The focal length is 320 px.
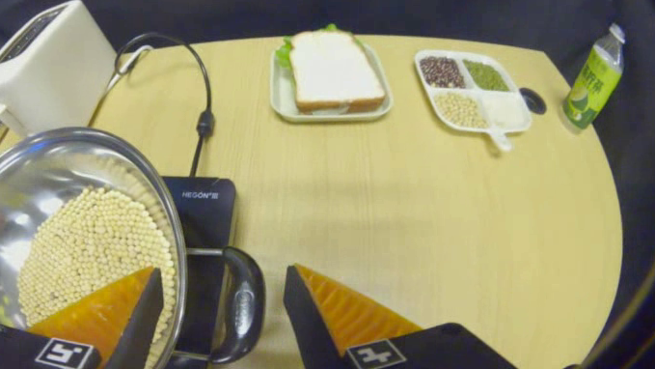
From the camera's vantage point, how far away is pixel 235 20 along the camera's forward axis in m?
0.501

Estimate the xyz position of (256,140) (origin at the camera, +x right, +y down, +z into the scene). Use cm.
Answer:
(-8.3, -5.8, 35.4)

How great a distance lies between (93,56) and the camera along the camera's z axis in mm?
331

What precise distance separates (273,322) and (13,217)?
27.4cm

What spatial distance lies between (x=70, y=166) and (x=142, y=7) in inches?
17.55

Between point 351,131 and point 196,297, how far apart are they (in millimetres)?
263

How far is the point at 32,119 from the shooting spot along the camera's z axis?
24.5 centimetres

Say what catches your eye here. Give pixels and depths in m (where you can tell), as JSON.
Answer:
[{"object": "sandwich plate", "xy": [331, 77], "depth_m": 0.358}, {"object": "toaster", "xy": [46, 68], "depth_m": 0.238}, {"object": "induction cooktop", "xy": [191, 299]}, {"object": "pot", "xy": [56, 241], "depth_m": 0.192}, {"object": "divided tray", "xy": [471, 92], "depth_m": 0.392}]

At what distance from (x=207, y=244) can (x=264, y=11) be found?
0.498 metres

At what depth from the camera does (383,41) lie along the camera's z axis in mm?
471

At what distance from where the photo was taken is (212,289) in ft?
0.695

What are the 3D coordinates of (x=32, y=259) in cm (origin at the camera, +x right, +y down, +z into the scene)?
(-25.5, 9.2, 18.2)

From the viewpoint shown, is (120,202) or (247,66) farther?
(247,66)

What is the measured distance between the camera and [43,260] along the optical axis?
0.183 m

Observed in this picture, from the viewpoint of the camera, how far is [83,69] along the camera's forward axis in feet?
1.028

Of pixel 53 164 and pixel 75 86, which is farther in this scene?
pixel 75 86

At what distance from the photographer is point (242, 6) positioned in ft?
1.561

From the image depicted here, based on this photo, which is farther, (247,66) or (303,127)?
(247,66)
